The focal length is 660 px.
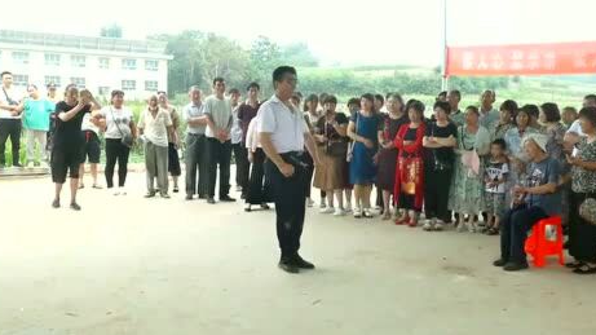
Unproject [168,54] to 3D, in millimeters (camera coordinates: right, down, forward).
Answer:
(-2158, -1883, 11166)

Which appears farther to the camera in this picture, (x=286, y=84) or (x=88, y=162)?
(x=88, y=162)

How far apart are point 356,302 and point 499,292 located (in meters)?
0.92

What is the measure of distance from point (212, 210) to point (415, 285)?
3335 mm

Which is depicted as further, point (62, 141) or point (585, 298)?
point (62, 141)

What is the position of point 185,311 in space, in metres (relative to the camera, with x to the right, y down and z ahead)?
(-0.61, 0.78, 3.63)

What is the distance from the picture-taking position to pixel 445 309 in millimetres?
3642

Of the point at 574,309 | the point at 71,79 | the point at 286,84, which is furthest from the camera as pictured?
the point at 71,79

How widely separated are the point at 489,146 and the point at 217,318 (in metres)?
3.28

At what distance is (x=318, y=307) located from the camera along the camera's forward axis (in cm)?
370

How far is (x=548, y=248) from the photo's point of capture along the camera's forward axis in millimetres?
4869

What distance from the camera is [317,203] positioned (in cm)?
756

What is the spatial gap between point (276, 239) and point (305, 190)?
110cm

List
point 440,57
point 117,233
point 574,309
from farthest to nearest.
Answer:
point 440,57, point 117,233, point 574,309

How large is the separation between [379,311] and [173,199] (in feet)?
15.0

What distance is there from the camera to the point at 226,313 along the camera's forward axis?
3.58 m

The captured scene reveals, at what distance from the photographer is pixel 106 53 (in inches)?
440

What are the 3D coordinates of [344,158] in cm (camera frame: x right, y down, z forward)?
(48, -9, 681)

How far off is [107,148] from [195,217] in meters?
2.13

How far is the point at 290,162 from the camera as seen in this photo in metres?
4.40

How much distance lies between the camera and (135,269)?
4.53 metres

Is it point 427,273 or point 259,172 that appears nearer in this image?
point 427,273

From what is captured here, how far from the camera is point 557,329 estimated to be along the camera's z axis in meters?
3.32
